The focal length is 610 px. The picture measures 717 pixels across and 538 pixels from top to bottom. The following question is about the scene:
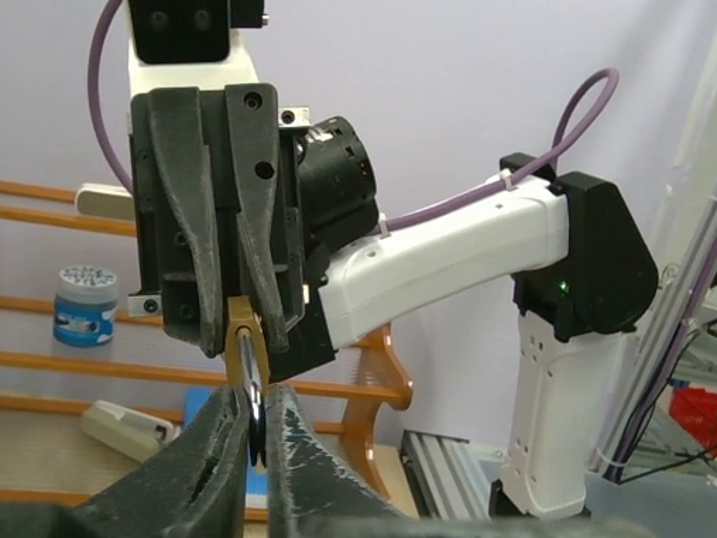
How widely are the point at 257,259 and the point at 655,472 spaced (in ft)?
3.126

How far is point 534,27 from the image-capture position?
78.4cm

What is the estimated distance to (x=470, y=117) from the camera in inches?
31.50

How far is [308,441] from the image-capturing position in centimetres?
10.2

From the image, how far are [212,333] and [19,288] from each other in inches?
25.20

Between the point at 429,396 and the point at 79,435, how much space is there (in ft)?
1.579

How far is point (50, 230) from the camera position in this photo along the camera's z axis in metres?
0.692

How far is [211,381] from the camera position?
61.0 cm

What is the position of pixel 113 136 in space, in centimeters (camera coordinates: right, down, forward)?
(-29.4, -15.9, 70.5)

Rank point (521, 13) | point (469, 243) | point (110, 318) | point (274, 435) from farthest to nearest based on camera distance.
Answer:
point (521, 13) → point (110, 318) → point (469, 243) → point (274, 435)

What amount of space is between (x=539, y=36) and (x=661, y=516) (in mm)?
654

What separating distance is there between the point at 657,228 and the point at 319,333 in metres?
0.714

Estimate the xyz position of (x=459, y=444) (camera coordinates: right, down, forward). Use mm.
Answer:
(146, 259, 907)

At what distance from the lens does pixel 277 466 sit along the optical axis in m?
0.090

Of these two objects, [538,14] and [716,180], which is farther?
[716,180]

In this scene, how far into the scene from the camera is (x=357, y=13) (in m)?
0.734

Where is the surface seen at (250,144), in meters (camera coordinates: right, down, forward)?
(-0.043, -0.049, 0.238)

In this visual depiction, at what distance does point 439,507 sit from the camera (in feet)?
2.472

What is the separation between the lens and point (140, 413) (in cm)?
71.0

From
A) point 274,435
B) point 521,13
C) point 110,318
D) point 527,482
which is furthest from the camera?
point 521,13

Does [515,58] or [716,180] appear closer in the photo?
[515,58]

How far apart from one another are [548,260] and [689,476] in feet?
2.442

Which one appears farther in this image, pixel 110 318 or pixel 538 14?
pixel 538 14
